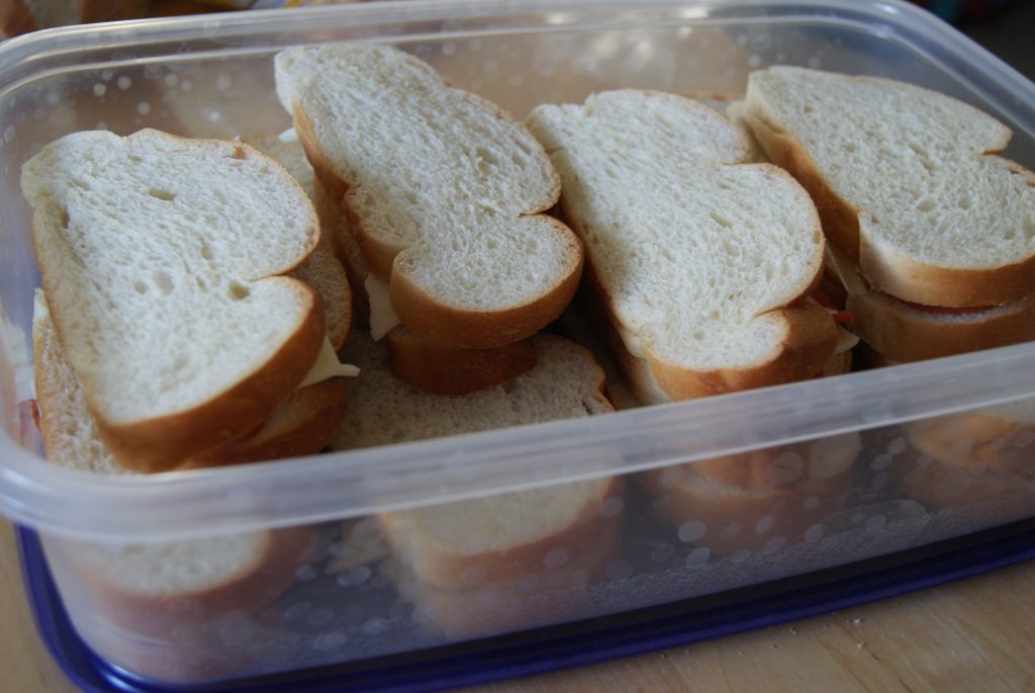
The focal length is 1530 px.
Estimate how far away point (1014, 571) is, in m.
0.47
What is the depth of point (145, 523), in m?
0.38
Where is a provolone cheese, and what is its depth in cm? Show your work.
Pixel: (380, 308)
Endpoints: (373, 274), (385, 334)
Apparent size = √((385 − 373)² + (334 − 274)²) = 61 px
True size ≈ 1.9 cm
Distance from the camera = focal length × true size ÷ apparent size = 1530 × 1.9 ÷ 61 = 47.7 cm
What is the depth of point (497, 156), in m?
0.52
